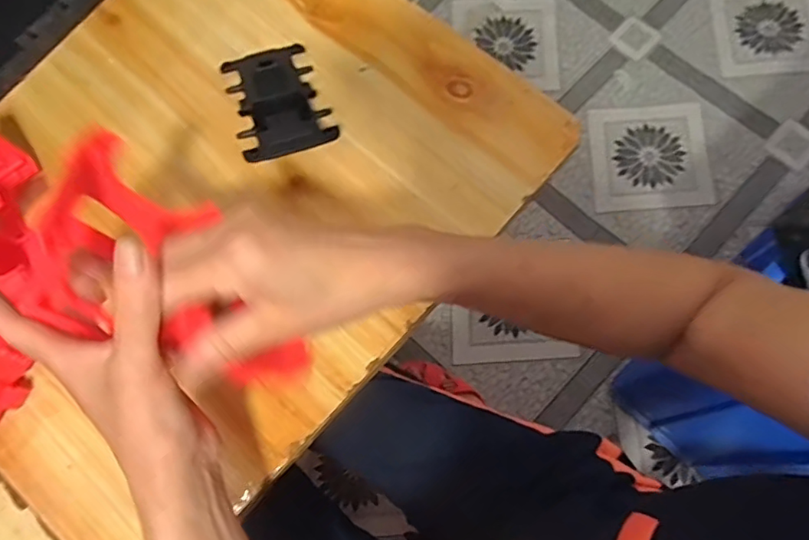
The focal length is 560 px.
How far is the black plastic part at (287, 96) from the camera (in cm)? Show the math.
Edge pixels: (263, 50), (295, 153)
True span: about 8.7 cm
Apparent span = sqrt((295 - 263)^2 + (153 - 50)^2) = 108 px
Depth = focal length * true span / apparent span = 560 * 8.7 / 108 = 45.1 cm
